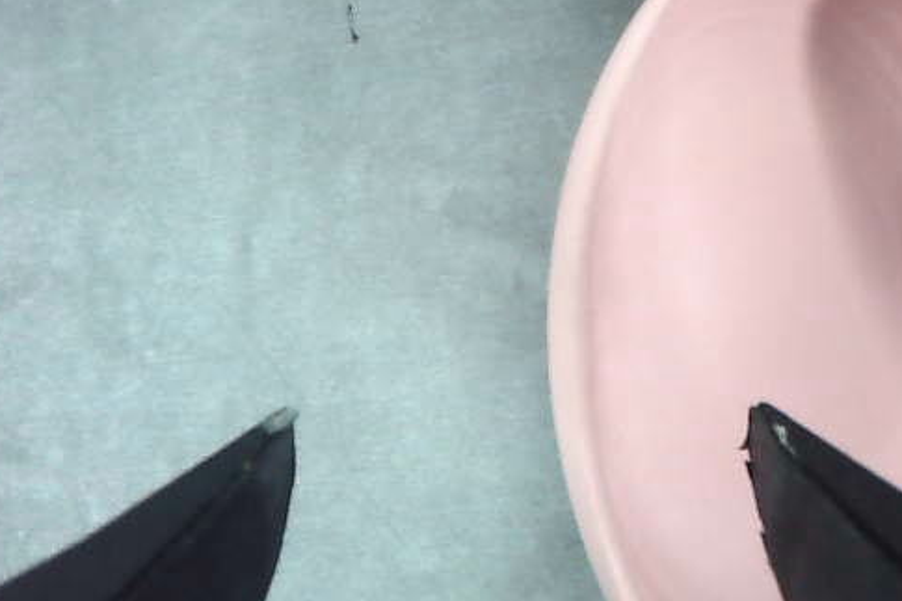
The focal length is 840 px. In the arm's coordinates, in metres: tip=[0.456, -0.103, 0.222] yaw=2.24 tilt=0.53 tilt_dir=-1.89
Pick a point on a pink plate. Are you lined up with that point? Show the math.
Pink plate: at (804, 222)
Going straight down, the gripper lands at: (569, 414)
Error right in the image ≈ 0.040 m
Error up in the image ≈ 0.041 m
Image right, in the arm's axes = (cos(yaw), sin(yaw)) = (cos(2.24), sin(2.24)) = (-0.620, 0.784)
Image up, in the arm's axes = (-sin(yaw), cos(yaw)) = (-0.784, -0.620)
Move = error right × image right + error up × image up = 0.040 × (-0.620, 0.784) + 0.041 × (-0.784, -0.620) = (-0.057, 0.006) m
Goal = tip + move = (0.456, -0.103) + (-0.057, 0.006) = (0.399, -0.097) m
Length of the move = √((-0.057)² + 0.006²) = 0.057 m
Lined up (within 0.02 m)? 0.057 ≥ 0.02, so no
